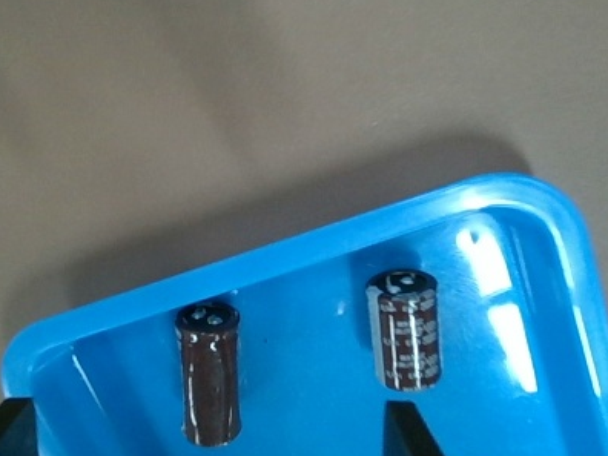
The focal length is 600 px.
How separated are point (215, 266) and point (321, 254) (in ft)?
0.142

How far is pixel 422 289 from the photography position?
254 millimetres

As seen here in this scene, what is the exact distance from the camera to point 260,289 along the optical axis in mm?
279

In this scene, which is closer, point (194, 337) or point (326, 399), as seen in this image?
point (194, 337)

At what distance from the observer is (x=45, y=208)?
26.7 centimetres

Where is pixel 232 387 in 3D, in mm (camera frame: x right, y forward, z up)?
(-33, 271, -72)

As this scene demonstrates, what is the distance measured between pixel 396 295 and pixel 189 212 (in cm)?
9.8

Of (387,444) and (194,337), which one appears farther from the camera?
(194,337)

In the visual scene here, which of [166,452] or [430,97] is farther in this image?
[166,452]

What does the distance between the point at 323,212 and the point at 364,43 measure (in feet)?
0.245

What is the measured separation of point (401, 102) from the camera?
25.2 centimetres

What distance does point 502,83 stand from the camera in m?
0.250

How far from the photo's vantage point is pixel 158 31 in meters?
0.240

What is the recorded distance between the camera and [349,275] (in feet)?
0.906

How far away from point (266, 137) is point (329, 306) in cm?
8.5

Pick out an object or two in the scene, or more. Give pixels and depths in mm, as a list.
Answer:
- capacitors [209,373]: 262 mm

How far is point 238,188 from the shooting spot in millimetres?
264

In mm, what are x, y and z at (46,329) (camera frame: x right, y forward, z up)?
(-113, 253, -45)
